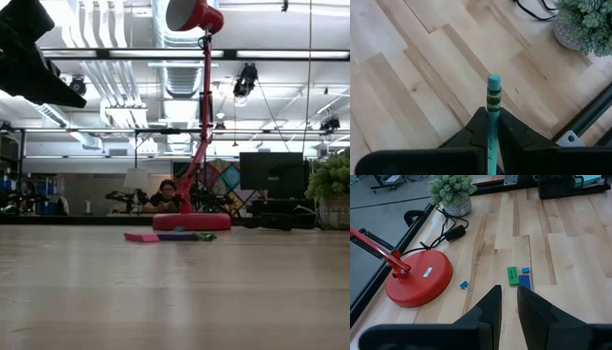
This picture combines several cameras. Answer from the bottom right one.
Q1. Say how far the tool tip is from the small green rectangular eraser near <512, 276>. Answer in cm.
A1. 21.0

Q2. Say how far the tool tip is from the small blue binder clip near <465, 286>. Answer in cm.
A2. 22.9

